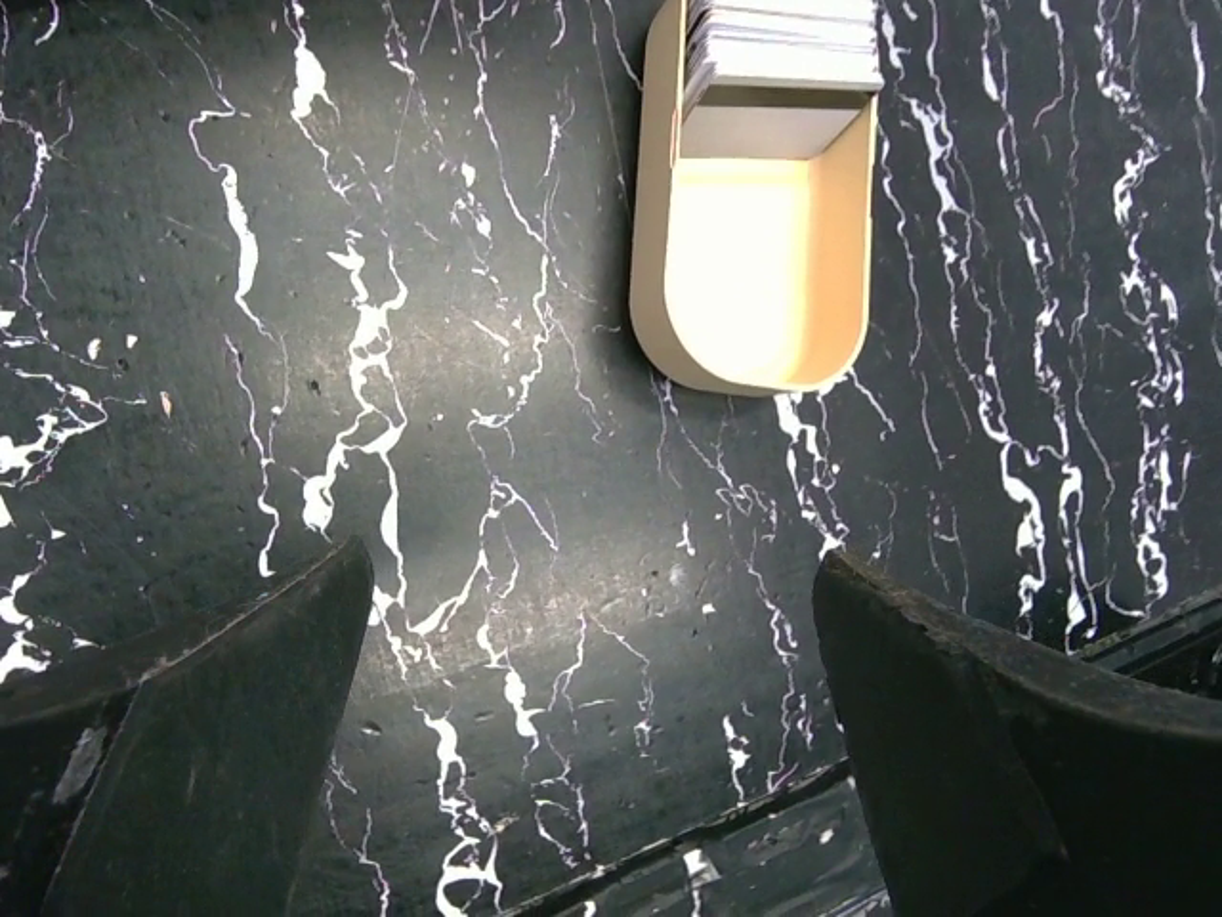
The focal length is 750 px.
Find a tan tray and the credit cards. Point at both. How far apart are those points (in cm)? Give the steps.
Tan tray: at (650, 289), depth ~ 30.6 cm
Credit cards: at (785, 48), depth ~ 29.9 cm
Gap across the image ~ 11.0 cm
Depth gap = 30.6 - 29.9 = 0.7 cm
Distance = sqrt(gap across the image**2 + depth gap**2) = sqrt(11.0**2 + 0.7**2) = 11.0 cm
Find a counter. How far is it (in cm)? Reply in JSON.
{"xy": [478, 478], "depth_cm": 30.9}
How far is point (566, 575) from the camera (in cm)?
32.3
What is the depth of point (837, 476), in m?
0.378
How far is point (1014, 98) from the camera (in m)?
0.430
